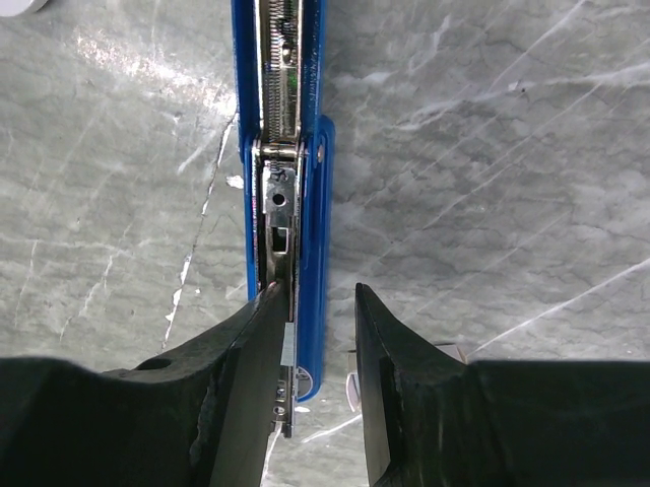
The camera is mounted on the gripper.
Query: I need to know: is the spot at pixel [205, 458] nearer the camera than the spot at pixel [581, 95] is?
1) No 2) Yes
Result: 2
Query: Let me know the depth of the spot at pixel [286, 316].
1) 2.8 inches 2) 6.0 inches
Result: 2
Query: Tell me if the spot at pixel [410, 276] is farther away than the spot at pixel [361, 142].
1) Yes 2) No
Result: 1
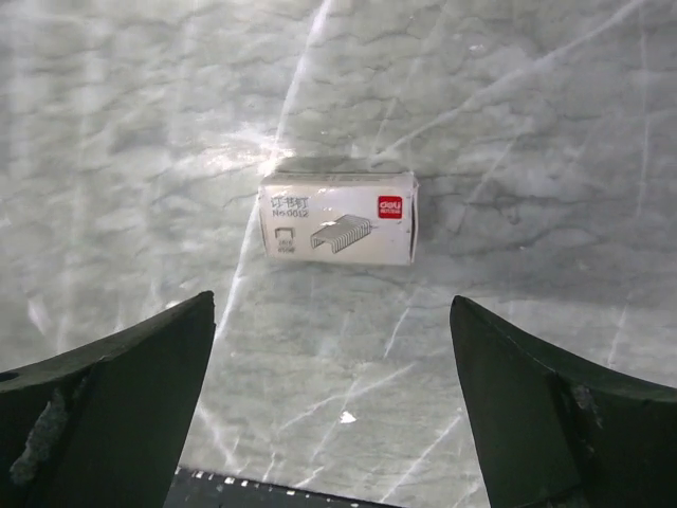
Query: I need to know: is the spot at pixel [177, 429] nearer the camera than the spot at pixel [598, 176] is?
1) Yes 2) No
Result: 1
Query: Let me know the depth of the spot at pixel [150, 83].
1) 2.0 inches 2) 1.1 inches 3) 6.0 inches 4) 3.5 inches
Result: 3
Query: Tell me if the spot at pixel [418, 189] is farther away than the spot at pixel [277, 479].
1) No 2) Yes
Result: 1
